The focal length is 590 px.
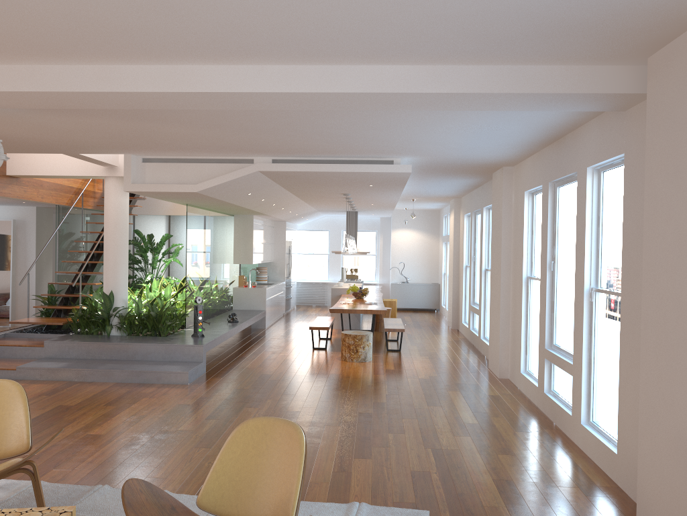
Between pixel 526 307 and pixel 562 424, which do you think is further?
pixel 526 307

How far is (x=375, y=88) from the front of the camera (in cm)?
379

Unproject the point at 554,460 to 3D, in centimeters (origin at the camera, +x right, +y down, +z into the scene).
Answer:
(165, 158, 466)

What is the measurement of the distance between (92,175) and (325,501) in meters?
6.18

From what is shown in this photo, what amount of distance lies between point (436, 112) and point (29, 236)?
984cm

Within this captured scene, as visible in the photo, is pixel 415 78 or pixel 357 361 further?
pixel 357 361

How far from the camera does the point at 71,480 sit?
4100mm

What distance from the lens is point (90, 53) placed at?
365 cm

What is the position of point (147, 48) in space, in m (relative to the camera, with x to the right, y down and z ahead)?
(-1.17, -1.24, 3.54)

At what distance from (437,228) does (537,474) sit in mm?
12139

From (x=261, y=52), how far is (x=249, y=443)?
7.37 ft

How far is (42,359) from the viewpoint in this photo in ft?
25.0

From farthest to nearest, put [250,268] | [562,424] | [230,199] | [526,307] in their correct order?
[250,268], [230,199], [526,307], [562,424]

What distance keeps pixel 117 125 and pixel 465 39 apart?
3.41m

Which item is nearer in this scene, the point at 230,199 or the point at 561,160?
the point at 561,160

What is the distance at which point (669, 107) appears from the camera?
3.28 m

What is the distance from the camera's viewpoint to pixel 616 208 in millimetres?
4584

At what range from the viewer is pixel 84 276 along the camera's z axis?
31.3 feet

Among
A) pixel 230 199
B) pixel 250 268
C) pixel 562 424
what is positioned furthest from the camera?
pixel 250 268

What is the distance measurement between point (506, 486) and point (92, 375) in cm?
504

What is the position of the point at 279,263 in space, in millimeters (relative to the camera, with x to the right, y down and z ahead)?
(-1551, 138, 14400)

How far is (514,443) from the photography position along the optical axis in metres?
5.05

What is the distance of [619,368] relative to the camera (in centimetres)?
420
